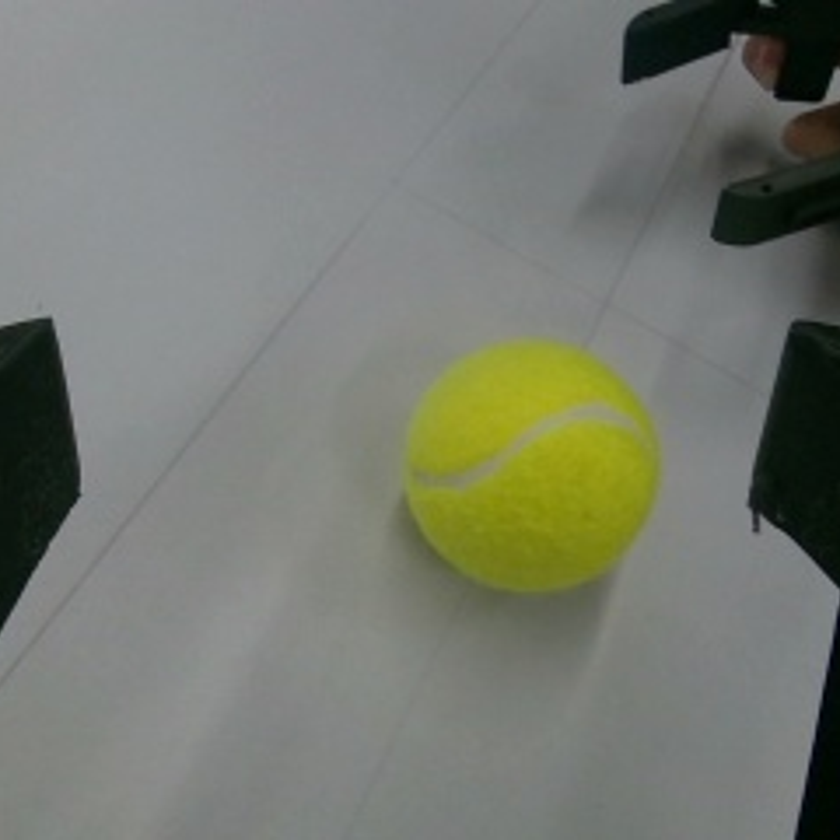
Please tell me the depth of the tennis ball as seen from the camera. (Unit: cm) Roughly is fine. Return JSON.
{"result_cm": 18}

How wide is the tennis ball from the gripper's point of view (cm)? Roughly is fine. Return JSON.
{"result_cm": 6}

